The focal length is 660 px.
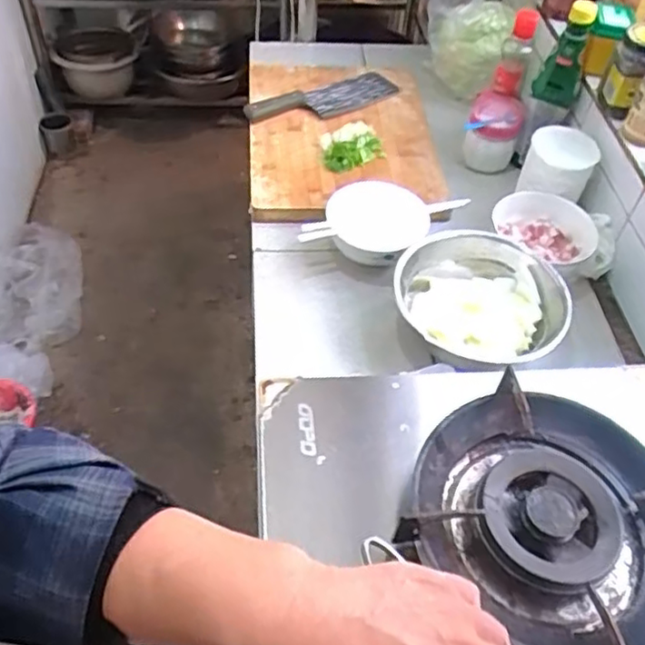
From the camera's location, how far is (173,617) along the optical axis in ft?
0.972

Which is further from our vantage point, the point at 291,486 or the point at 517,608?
the point at 291,486

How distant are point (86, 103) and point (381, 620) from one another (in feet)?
7.132

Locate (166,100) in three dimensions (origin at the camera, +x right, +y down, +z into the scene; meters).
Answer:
(-0.481, -0.686, 2.029)

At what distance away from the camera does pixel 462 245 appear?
2.753ft

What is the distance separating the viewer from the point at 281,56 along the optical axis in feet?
3.899

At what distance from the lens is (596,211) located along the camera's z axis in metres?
0.905

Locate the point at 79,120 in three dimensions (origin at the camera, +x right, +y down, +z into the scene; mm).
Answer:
(-779, -648, 2106)

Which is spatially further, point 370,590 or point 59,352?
point 59,352

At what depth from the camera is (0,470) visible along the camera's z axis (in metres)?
0.325

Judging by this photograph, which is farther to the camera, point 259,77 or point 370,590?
point 259,77

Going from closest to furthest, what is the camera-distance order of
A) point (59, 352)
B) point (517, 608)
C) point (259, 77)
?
1. point (517, 608)
2. point (259, 77)
3. point (59, 352)

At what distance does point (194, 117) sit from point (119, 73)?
0.266 meters

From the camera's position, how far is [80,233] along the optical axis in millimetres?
1866

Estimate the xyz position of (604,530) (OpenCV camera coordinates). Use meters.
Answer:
(0.237, 0.175, 0.552)

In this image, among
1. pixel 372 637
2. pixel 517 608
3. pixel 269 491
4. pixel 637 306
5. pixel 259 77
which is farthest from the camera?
pixel 259 77

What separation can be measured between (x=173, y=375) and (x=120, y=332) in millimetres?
180

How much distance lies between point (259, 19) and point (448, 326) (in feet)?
3.917

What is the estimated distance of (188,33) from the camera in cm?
190.5

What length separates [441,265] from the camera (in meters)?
0.850

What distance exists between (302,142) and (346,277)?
9.86 inches

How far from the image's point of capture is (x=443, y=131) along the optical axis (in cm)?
102.0

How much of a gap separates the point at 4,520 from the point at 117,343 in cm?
142.3
